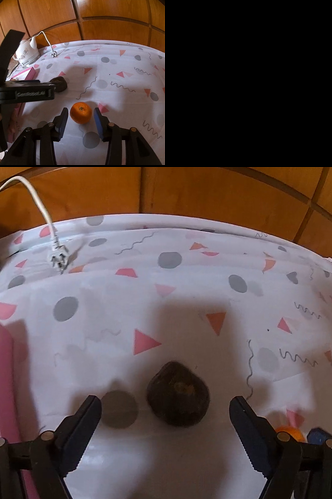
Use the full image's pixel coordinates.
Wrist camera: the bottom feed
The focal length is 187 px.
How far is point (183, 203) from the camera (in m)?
0.271
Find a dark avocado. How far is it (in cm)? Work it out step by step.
Pixel: (178, 394)
Opposite edges: (153, 376), (202, 418)
Size in the image = √((202 - 153)² + (418 - 376)²) = 65 px
Physical size ≈ 4.5 cm
Distance = focal length × physical size / size in the image = 187 × 4.5 / 65 = 12.9 cm
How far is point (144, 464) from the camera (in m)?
0.113
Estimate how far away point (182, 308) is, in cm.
19.8
